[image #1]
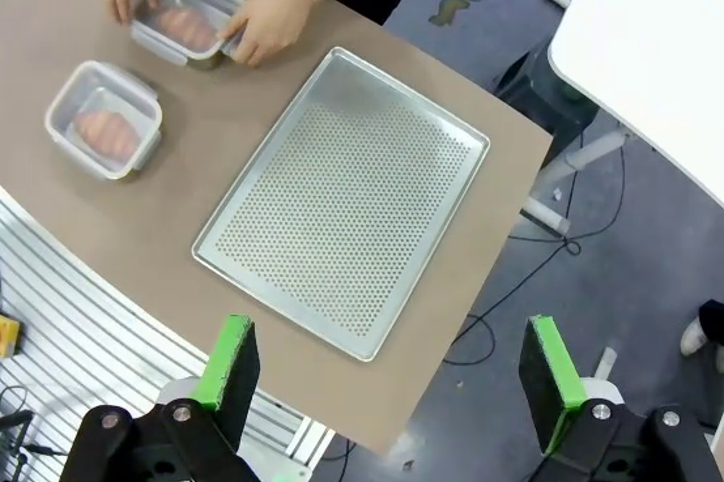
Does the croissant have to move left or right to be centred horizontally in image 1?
right
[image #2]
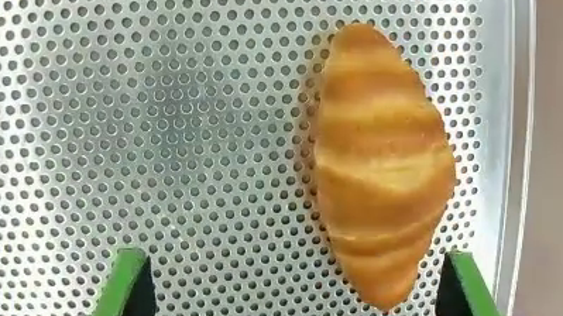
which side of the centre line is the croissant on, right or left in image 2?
right
